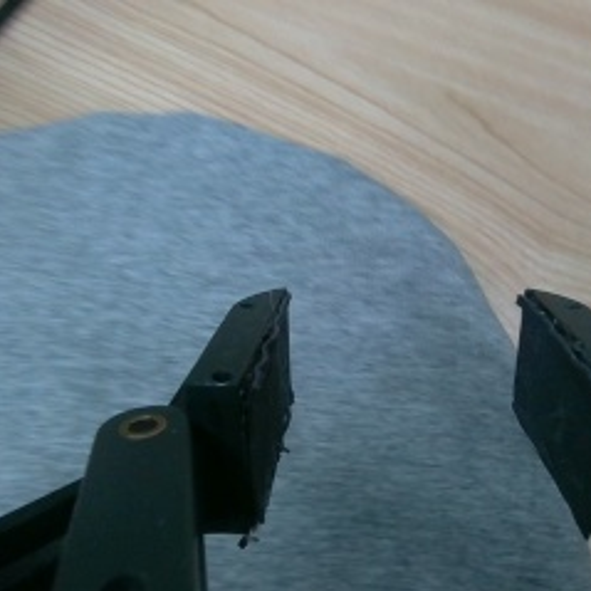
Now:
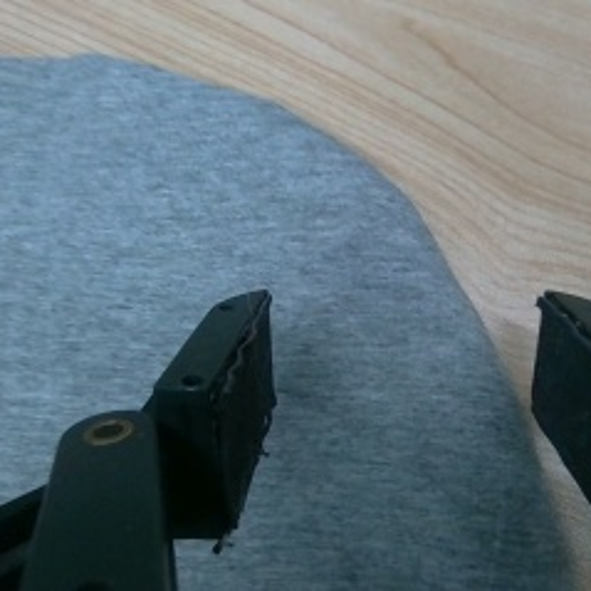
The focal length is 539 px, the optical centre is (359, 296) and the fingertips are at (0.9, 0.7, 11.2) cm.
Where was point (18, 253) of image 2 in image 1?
[122, 279]
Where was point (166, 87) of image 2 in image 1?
[250, 143]
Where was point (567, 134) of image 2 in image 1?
[586, 193]
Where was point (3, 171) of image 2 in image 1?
[109, 209]
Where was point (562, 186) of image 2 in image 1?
[582, 237]
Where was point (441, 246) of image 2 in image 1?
[481, 284]
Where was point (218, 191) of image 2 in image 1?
[293, 232]
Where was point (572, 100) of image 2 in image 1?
out of view
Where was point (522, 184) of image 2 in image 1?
[549, 234]
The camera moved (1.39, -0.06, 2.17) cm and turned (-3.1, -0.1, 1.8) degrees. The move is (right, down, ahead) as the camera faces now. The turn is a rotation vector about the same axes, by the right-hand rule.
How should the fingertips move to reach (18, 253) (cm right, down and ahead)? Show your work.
Match in image 1: (122, 279)
Lens distortion: small
With the camera's turn undone = (122, 279) rotated by (3.1, 0.1, -1.8) degrees = (122, 257)
Shift in x = 122 - 18 = 104 px
Pixels from centre = 122 - 359 = -237 px
Depth = (focal length · move right - pixels from centre · move ahead) / shift = (539 · 1.39 - (-237) · 2.17) / 104 = (749.21 - (-514.29)) / 104 = 1263.5 / 104 = 12.1 cm
Right of the camera = (x - centre x) · depth / focal length = (18 - 359) · 12.1 / 539 = -7.7 cm
Down from the camera = (y - centre y) · depth / focal length = (253 - 296) · 12.1 / 539 = -1.0 cm
From the fingertips = (right, down, depth) - fingertips = (-7.7, -1.0, 12.1) - (0.9, 0.7, 11.2) = (-8.6, -1.7, 0.9) cm
Between the fingers? no
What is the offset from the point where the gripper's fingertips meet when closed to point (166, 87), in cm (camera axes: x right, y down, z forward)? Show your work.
Match in image 1: (250, 143)
Lens distortion: small
With the camera's turn undone = (250, 143) rotated by (3.1, 0.1, -1.8) degrees = (244, 115)
Shift in x = 244 - 166 = 78 px
Pixels from centre = 244 - 359 = -115 px
Depth = (focal length · move right - pixels from centre · move ahead) / shift = (539 · 1.39 - (-115) · 2.17) / 78 = (749.21 - (-249.55)) / 78 = 998.76 / 78 = 12.8 cm
Right of the camera = (x - centre x) · depth / focal length = (166 - 359) · 12.8 / 539 = -4.6 cm
Down from the camera = (y - centre y) · depth / focal length = (87 - 296) · 12.8 / 539 = -5.0 cm
From the fingertips = (right, down, depth) - fingertips = (-4.6, -5.0, 12.8) - (0.9, 0.7, 11.2) = (-5.5, -5.7, 1.6) cm
Between the fingers? no
